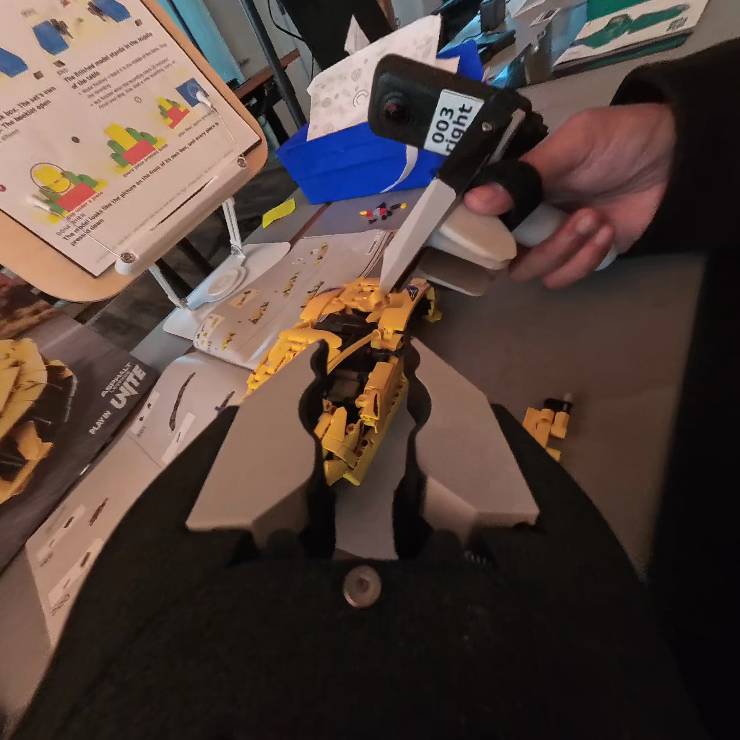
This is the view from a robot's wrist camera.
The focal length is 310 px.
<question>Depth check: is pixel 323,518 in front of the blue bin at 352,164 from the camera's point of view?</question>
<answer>yes</answer>
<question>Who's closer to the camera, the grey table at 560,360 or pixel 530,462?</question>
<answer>pixel 530,462</answer>
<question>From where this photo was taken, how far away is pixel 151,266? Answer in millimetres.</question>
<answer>395 millimetres</answer>
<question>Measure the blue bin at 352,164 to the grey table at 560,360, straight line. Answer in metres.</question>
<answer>0.441 metres</answer>
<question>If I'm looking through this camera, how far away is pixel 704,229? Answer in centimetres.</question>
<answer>18.3 centimetres</answer>
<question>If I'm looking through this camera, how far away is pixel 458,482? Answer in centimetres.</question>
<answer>7.1 centimetres</answer>
